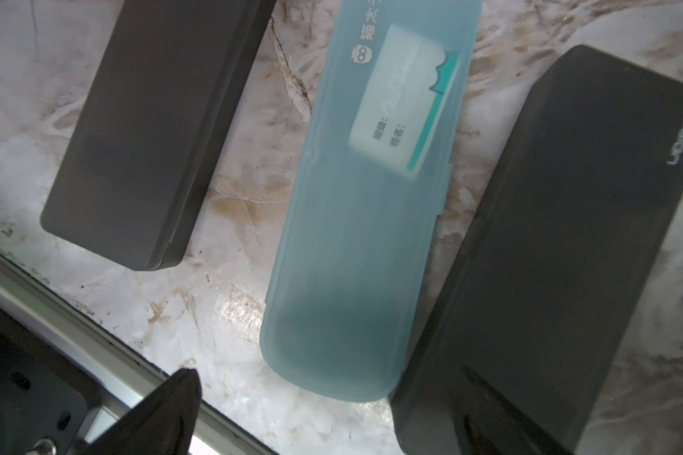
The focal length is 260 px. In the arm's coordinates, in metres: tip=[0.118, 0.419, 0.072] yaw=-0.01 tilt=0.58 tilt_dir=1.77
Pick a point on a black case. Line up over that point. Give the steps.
Black case: at (539, 298)
Where the gripper would land: (336, 348)
Offset right in the picture ≈ 0.091 m
Offset up in the picture ≈ 0.026 m
Picture right, in the arm's axes = (cos(yaw), sin(yaw)) = (cos(-0.01), sin(-0.01)) = (1.000, -0.010)
Picture up, in the arm's axes = (-sin(yaw), cos(yaw)) = (0.010, 1.000)
Move = offset right × picture right + offset up × picture up = 0.091 × (1.000, -0.010) + 0.026 × (0.010, 1.000) = (0.091, 0.025) m
New position = tip + move = (0.118, 0.419) + (0.091, 0.025) = (0.209, 0.444) m
Length of the move = √(0.091² + 0.025²) = 0.094 m
Lined up already (within 0.02 m)? 0.094 ≥ 0.02, so no
